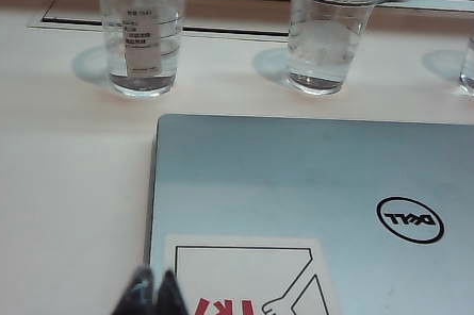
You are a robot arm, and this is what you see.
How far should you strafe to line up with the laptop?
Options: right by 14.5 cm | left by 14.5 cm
right by 14.5 cm
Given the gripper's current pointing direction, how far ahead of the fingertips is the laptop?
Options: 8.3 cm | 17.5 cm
17.5 cm
